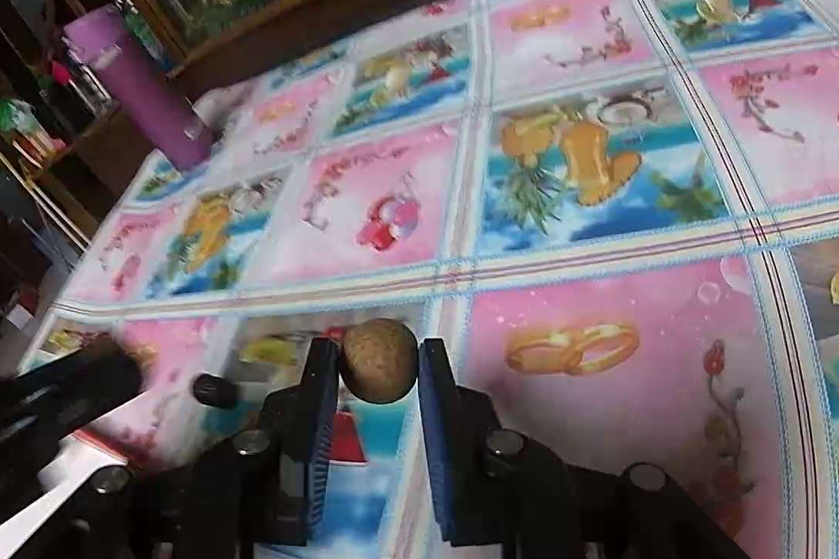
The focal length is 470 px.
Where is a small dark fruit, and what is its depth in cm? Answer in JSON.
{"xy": [216, 391], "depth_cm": 23.0}
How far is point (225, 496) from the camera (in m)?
0.062
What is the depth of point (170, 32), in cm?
129.7
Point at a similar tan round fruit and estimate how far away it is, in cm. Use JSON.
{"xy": [379, 358], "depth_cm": 11.4}
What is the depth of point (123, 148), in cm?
145.5
